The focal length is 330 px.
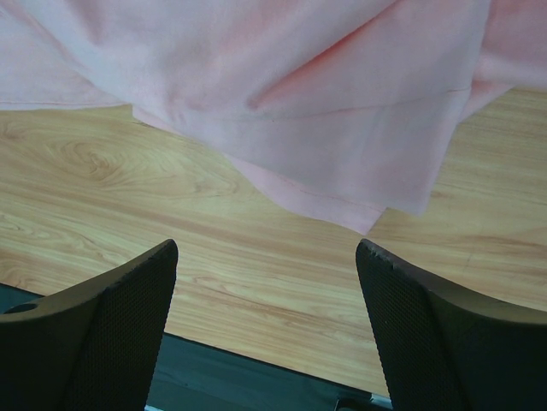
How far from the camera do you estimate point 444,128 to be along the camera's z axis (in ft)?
0.510

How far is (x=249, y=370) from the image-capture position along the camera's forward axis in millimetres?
303

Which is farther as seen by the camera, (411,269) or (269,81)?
(269,81)

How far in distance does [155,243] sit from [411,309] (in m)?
0.221

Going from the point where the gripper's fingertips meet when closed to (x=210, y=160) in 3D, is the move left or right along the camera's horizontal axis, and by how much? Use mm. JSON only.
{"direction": "left", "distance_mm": 39}

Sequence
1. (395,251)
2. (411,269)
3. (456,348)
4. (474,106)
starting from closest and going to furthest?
(456,348)
(411,269)
(474,106)
(395,251)

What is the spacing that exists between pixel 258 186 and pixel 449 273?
13.8 centimetres

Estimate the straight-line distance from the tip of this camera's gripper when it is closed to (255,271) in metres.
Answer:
0.112

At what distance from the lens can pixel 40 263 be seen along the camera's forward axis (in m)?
0.320

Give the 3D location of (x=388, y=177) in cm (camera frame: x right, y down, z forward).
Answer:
(6.1, -1.4, 17.0)

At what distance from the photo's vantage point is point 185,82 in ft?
0.554

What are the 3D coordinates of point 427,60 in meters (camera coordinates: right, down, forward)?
(0.066, -0.060, 0.137)

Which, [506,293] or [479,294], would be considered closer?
[479,294]

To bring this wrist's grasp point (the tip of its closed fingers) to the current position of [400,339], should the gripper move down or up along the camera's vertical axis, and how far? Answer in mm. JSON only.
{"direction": "down", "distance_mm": 21}

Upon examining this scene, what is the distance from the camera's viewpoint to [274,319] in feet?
0.894

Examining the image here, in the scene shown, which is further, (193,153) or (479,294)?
(193,153)

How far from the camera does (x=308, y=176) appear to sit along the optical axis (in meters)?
0.173

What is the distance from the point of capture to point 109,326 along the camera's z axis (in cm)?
8.5

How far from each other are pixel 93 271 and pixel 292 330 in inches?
7.49

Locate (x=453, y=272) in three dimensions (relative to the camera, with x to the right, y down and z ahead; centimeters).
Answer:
(12.0, 4.5, 21.5)

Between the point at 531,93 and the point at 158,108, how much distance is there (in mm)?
194

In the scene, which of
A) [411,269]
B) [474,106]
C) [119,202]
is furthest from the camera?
[119,202]

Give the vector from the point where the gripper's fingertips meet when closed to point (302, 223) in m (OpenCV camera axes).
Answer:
(0.023, -0.007, 0.079)

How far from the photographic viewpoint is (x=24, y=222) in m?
0.301

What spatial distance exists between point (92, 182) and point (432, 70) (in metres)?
0.244

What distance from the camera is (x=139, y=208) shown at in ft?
0.849

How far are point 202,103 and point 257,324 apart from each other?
19.2 centimetres
